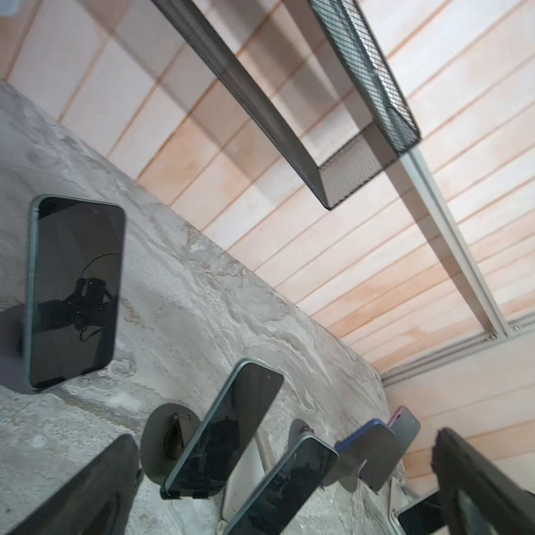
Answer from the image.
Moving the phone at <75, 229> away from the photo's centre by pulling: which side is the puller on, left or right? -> left
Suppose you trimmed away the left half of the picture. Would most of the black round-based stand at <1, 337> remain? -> no
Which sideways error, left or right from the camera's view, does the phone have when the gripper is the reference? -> left
